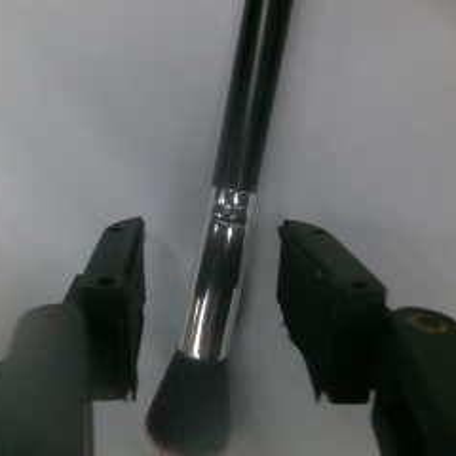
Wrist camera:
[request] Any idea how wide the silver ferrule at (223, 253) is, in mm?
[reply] The silver ferrule at (223, 253): about 11 millimetres.
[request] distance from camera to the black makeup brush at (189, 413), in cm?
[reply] Maybe 9.1 centimetres.
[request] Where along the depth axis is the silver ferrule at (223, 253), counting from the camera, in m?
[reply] 0.096 metres, roughly.
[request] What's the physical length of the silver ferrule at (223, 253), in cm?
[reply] Looks like 4.2 centimetres.
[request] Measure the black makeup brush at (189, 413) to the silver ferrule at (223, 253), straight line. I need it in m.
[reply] About 0.036 metres.
